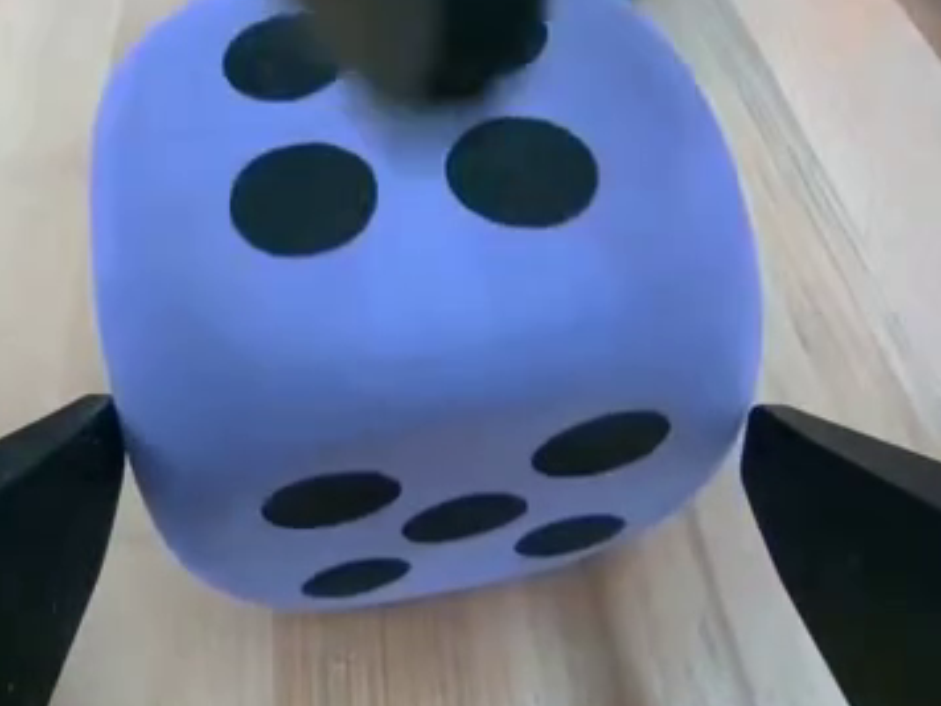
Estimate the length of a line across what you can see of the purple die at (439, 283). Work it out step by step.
Actual size ~ 8.0 cm
Endpoints: (100, 309), (753, 259)
Size in pixels = sqrt((753 - 100)**2 + (309 - 259)**2) = 655 px
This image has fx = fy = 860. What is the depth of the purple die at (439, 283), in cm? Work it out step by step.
Distance = focal length * actual size / size in pixels = 860 * 8.0 / 655 = 10.5 cm
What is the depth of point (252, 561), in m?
0.12
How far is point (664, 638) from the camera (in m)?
0.14
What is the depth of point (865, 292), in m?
0.18
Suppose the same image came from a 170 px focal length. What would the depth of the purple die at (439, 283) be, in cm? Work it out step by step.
Distance = focal length * actual size / size in pixels = 170 * 8.0 / 655 = 2.1 cm
